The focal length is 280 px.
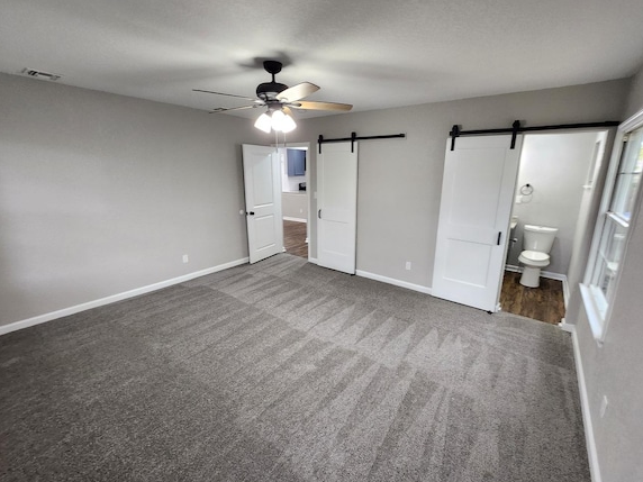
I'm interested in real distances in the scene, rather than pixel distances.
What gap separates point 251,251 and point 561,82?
4.52 metres

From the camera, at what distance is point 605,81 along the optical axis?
7.86 feet

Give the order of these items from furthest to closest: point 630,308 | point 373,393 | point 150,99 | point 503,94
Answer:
point 150,99
point 503,94
point 373,393
point 630,308

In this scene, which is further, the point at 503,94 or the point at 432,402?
the point at 503,94

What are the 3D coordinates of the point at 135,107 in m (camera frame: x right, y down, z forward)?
(-2.19, -1.58, 3.52)

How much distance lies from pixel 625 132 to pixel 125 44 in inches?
151

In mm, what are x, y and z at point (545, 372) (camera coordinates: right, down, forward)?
(1889, 1105, 2246)

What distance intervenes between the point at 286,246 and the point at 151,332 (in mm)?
3477

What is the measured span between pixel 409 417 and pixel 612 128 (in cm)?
300

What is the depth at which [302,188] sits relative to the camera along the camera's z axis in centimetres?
883

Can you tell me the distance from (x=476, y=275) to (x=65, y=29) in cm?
412

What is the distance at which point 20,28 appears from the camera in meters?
1.86

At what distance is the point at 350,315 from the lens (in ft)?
10.6

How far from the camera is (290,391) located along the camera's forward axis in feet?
6.97

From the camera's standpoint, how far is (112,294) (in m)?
3.64

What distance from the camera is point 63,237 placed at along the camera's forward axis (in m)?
3.19

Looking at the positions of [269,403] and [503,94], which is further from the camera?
[503,94]

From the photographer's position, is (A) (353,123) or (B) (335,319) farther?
(A) (353,123)

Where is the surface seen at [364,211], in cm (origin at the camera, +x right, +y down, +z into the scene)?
(67, -43, 420)

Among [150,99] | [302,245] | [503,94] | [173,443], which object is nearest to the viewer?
[173,443]

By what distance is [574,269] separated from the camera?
2.89 m

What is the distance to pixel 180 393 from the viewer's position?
2.14 meters

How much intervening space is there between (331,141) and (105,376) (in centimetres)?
375
